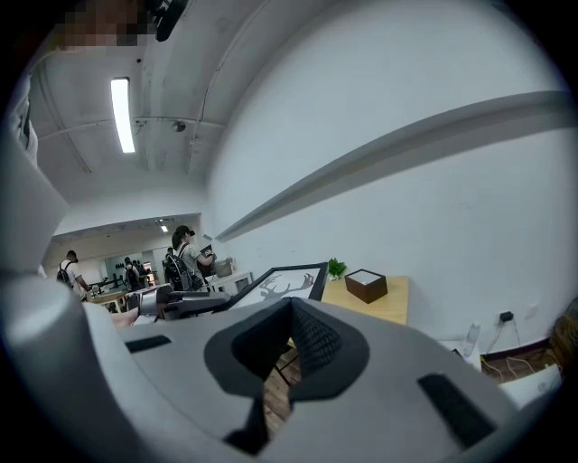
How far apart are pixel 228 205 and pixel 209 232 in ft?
5.090

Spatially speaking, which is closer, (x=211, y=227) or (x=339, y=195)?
(x=339, y=195)

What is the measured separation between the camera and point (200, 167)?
2818 millimetres

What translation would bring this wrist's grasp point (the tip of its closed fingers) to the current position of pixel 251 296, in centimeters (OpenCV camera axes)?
(-7.0, 7.1, 13.3)

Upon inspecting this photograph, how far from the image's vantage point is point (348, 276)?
0.742 m

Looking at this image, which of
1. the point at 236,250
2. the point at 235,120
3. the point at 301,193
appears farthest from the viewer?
the point at 236,250

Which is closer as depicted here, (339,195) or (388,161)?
(388,161)

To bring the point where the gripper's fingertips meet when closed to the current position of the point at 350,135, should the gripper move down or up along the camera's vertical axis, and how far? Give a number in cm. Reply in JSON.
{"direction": "up", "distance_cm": 57.9}

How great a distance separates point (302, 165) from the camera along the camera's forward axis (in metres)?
0.895

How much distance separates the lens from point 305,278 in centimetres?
26.4

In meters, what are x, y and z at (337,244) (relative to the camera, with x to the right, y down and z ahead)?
(0.330, 0.100, 0.969)

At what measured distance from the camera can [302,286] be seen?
0.241m

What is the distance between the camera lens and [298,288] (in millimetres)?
239

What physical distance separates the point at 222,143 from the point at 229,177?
806 mm

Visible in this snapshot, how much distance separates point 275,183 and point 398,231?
3.199 feet

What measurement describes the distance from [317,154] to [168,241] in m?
5.493

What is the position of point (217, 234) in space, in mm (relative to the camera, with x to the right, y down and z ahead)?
(-1586, 79, 2676)

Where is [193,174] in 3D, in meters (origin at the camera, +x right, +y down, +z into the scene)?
(-2.564, -1.481, 2.957)

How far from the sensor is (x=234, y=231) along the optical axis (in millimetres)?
2333

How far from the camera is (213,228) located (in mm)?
2868

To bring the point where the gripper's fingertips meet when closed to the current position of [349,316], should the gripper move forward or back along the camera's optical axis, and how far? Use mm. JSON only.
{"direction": "back", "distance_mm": 31}

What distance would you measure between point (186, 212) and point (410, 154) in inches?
152.50

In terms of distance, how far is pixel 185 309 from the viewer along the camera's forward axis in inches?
6.27

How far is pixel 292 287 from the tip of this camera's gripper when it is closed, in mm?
150

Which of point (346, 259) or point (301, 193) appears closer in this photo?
point (346, 259)

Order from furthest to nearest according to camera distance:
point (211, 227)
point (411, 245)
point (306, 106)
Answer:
point (211, 227)
point (306, 106)
point (411, 245)

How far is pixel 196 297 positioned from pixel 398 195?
3.065 feet
